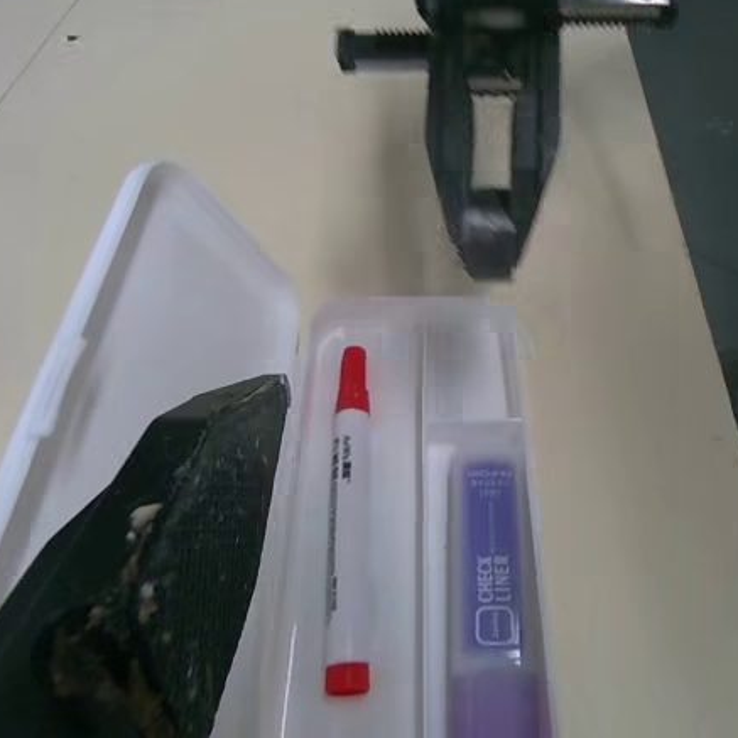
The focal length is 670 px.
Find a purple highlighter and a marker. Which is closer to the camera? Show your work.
Purple highlighter: at (493, 694), depth ≈ 19.7 cm
Marker: at (352, 451), depth ≈ 25.1 cm
Depths: 19.7 < 25.1
Answer: purple highlighter
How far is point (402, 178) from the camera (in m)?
0.345
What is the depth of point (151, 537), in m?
0.062
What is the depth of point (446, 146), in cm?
19.2
